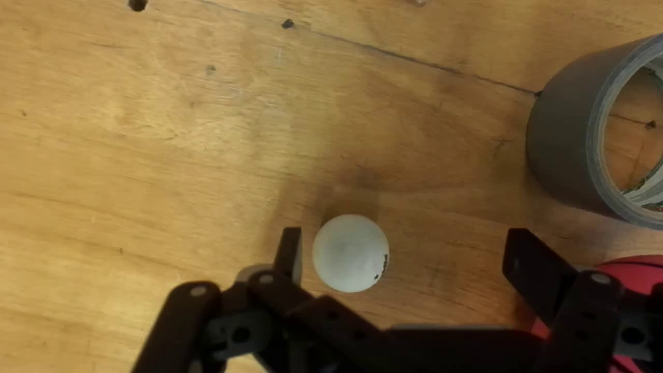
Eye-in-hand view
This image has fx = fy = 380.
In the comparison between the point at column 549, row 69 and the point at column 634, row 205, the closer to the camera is the point at column 634, row 205.
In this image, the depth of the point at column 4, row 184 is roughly 21 cm.
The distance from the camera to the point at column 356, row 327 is 9 cm.
